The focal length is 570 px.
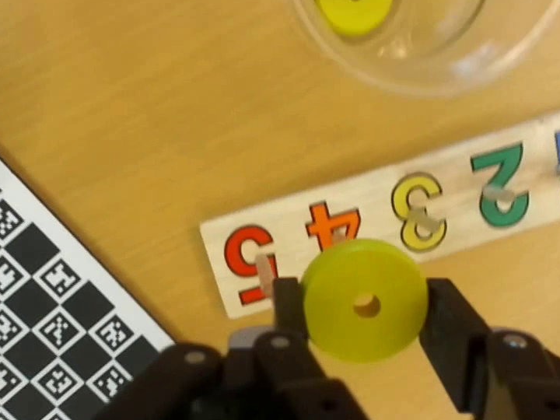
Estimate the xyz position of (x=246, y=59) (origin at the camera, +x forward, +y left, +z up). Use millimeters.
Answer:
(285, 17, 74)

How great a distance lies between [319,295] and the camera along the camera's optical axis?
0.162 m

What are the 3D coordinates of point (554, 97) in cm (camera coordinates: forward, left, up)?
(30.8, -14.3, 5.9)

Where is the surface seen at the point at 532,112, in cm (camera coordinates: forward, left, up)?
(30.8, -13.3, 5.1)

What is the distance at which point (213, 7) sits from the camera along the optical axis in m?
0.278

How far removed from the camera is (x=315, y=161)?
0.299 meters

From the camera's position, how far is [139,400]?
0.102 meters

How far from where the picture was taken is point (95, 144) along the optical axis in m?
0.284

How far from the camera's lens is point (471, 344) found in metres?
0.133

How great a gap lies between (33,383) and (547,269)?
29.0cm

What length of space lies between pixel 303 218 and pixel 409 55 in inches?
3.85

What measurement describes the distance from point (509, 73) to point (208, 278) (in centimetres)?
18.9

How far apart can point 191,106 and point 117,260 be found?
0.292 feet

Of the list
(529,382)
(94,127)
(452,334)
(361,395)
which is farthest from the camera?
(361,395)

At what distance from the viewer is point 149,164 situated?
0.948 ft

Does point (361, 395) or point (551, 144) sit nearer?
point (551, 144)

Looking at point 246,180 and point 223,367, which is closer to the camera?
point 223,367

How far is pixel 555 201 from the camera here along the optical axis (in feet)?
1.009

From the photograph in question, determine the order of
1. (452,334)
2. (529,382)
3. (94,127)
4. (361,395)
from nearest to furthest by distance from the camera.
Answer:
(529,382)
(452,334)
(94,127)
(361,395)

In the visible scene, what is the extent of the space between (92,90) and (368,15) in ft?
0.450

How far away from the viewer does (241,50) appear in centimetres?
28.3

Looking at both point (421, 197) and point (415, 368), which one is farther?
point (415, 368)

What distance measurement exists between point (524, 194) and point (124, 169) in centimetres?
20.8
